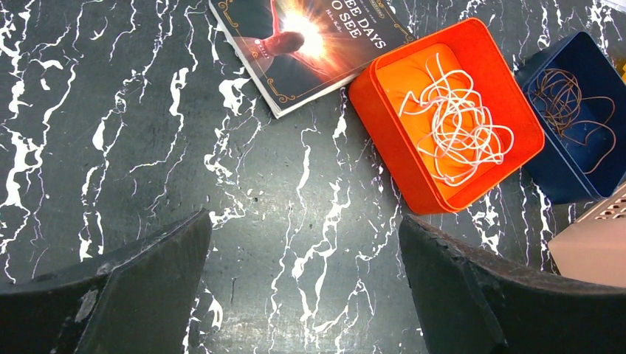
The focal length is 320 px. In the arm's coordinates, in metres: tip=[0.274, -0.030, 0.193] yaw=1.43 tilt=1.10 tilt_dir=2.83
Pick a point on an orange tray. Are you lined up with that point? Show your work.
Orange tray: at (394, 75)
Where the gripper would land if lowered vertically: (246, 231)
Error right in the image ~ 0.174 m
Error up in the image ~ 0.194 m
Image right, in the arm's axes = (cos(yaw), sin(yaw)) = (cos(1.43), sin(1.43)) = (0.140, 0.990)
Image up, in the arm's axes = (-sin(yaw), cos(yaw)) = (-0.990, 0.140)
Move = error right * image right + error up * image up = 0.174 * (0.140, 0.990) + 0.194 * (-0.990, 0.140) = (-0.168, 0.199) m
Target = tip + move = (0.274, -0.030) + (-0.168, 0.199) = (0.106, 0.169) m
Length of the move = sqrt((-0.168)**2 + 0.199**2) = 0.260 m
Lined up (within 0.02 m)? 0.260 >= 0.02, so no
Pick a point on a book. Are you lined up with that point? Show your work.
Book: at (307, 42)
Where the gripper would land if lowered vertically: (246, 231)
Error right in the image ~ 0.057 m
Error up in the image ~ 0.211 m
Image right, in the arm's axes = (cos(yaw), sin(yaw)) = (cos(1.43), sin(1.43)) = (0.140, 0.990)
Image up, in the arm's axes = (-sin(yaw), cos(yaw)) = (-0.990, 0.140)
Move = error right * image right + error up * image up = 0.057 * (0.140, 0.990) + 0.211 * (-0.990, 0.140) = (-0.201, 0.086) m
Target = tip + move = (0.274, -0.030) + (-0.201, 0.086) = (0.073, 0.056) m
Length of the move = sqrt((-0.201)**2 + 0.086**2) = 0.219 m
Lined up (within 0.02 m)? 0.219 >= 0.02, so no
